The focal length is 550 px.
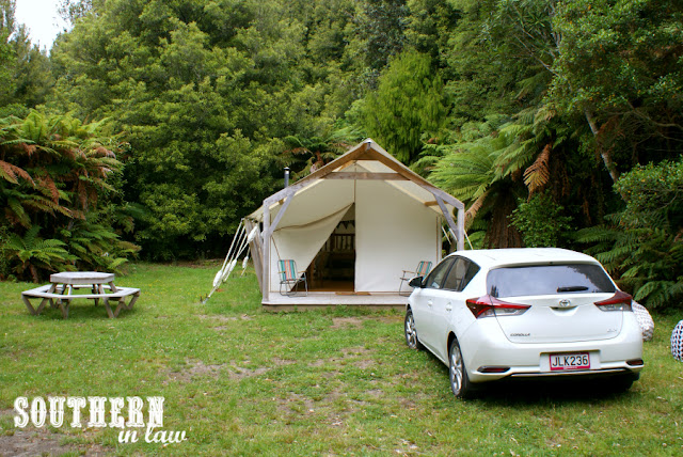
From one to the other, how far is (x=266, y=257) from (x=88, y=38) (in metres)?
13.5

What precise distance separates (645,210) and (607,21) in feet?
9.86

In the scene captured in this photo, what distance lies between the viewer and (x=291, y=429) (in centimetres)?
446

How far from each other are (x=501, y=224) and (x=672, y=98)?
206 inches

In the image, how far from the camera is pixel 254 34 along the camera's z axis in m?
19.5

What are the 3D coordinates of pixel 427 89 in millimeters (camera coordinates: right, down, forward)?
(3145, -5098, 20062)

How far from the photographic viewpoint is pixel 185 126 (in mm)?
18406

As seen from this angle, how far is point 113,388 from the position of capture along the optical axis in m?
5.43

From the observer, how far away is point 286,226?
39.1 ft

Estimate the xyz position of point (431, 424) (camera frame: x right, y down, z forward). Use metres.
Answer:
(0.75, 1.62, 4.53)

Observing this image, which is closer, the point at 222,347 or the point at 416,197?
the point at 222,347

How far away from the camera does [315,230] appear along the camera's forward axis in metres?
12.0

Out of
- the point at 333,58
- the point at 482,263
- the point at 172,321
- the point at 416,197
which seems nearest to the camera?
the point at 482,263

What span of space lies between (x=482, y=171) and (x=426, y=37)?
34.3 ft

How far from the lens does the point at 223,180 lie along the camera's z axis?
18625 millimetres

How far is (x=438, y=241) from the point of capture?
11.9m

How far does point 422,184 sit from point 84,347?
620 cm

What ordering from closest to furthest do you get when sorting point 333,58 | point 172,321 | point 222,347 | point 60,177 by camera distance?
point 222,347 → point 172,321 → point 60,177 → point 333,58

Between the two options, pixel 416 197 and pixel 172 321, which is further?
pixel 416 197

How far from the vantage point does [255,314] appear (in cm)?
992

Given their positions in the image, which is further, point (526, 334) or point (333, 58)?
point (333, 58)

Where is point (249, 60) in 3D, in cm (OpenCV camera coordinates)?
(-325, -591, 1927)

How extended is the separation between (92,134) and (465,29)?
12.3 metres
